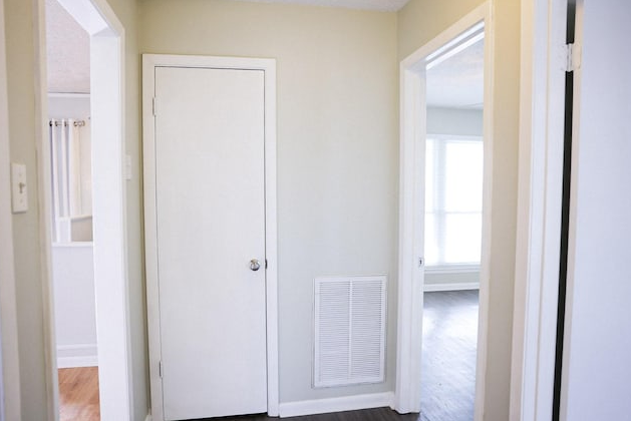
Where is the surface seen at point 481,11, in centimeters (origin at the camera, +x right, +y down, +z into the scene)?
(68, -82, 157)

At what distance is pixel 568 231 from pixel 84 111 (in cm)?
477

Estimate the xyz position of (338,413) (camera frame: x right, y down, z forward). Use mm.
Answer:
(147, 1295, 2405)

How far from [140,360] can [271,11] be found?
214 cm

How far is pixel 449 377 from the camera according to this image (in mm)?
2920

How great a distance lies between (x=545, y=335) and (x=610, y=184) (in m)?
0.56

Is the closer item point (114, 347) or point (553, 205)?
point (553, 205)

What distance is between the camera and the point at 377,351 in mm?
2468

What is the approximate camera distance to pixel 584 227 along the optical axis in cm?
126

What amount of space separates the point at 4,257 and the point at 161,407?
1806 mm

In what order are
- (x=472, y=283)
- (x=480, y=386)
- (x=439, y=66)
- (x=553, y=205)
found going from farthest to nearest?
(x=472, y=283), (x=439, y=66), (x=480, y=386), (x=553, y=205)

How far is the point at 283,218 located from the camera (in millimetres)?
2314

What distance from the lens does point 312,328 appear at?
93.8 inches

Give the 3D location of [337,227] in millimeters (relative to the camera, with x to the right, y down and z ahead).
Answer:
(139, 105, 2388)

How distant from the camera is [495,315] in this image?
1.53 meters

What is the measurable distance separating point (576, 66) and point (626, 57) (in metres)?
0.18

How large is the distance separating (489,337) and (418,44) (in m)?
1.56

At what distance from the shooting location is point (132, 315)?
1964 mm

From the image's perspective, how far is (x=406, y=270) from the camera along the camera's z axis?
2.34 metres

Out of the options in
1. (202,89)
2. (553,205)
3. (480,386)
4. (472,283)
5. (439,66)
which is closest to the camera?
(553,205)

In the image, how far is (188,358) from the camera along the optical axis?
7.40 ft

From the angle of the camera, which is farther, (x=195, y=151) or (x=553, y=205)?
(x=195, y=151)
